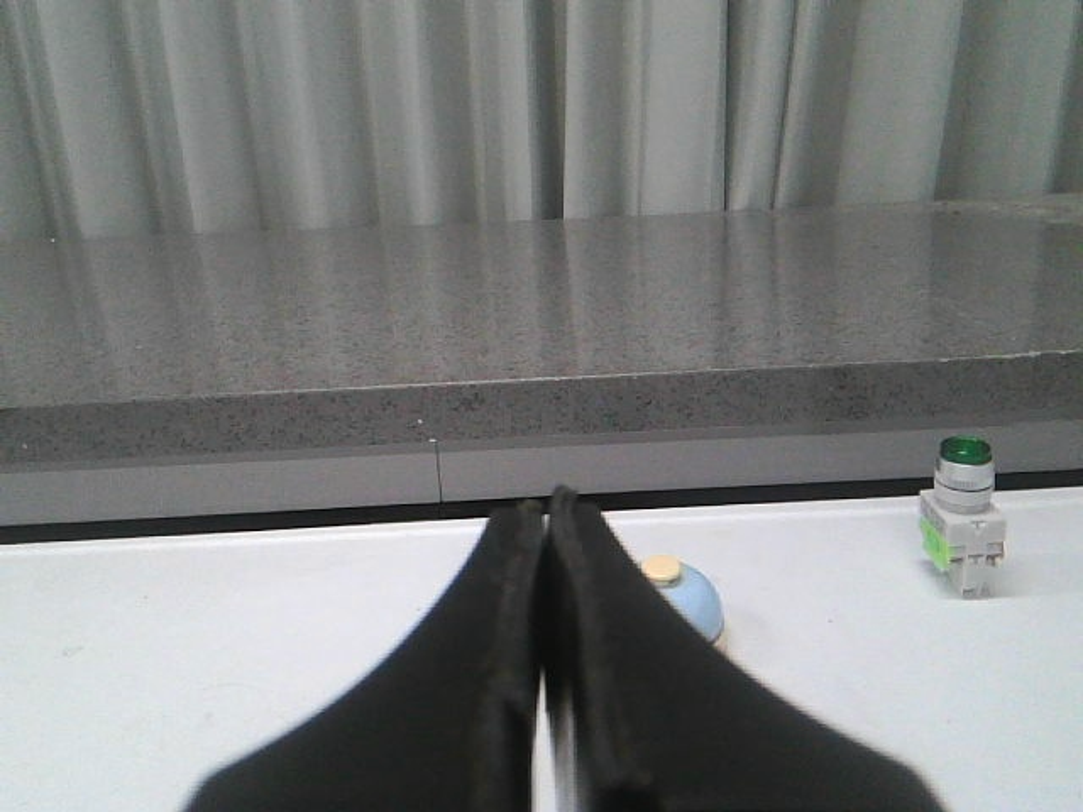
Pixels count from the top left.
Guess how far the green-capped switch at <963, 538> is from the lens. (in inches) 16.9 in or so.
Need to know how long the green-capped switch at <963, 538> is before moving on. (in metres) 0.084 m, roughly.
